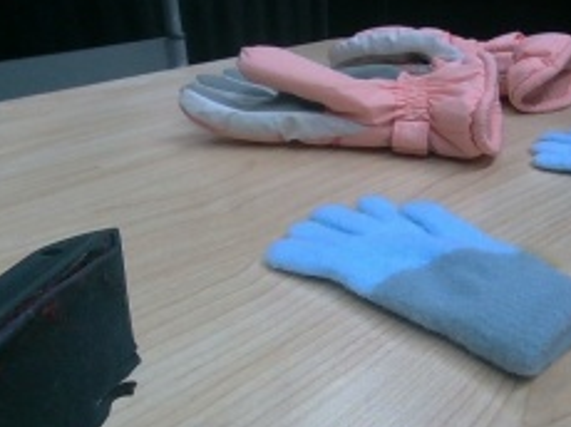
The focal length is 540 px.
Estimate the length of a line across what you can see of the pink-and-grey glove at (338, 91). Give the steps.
True size ≈ 20.2 cm
Endpoints: (198, 80), (498, 104)
Size in the image = √((498 - 198)² + (104 - 80)²) = 301 px
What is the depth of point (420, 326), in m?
0.20
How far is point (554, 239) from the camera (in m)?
0.26
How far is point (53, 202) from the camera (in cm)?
28.8
